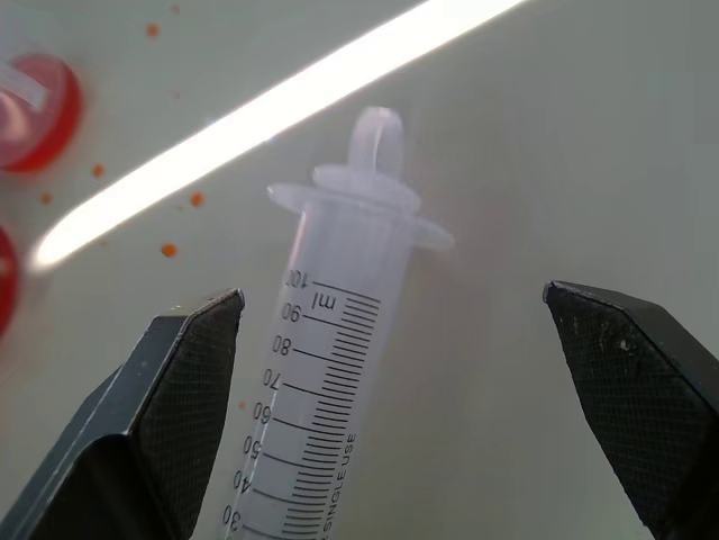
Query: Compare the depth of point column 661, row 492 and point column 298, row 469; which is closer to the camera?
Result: Point column 661, row 492
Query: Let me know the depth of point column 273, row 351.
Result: 5.0 inches
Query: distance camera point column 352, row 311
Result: 4.9 inches
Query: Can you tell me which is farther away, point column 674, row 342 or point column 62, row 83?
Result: Point column 62, row 83
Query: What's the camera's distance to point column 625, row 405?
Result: 2.9 inches
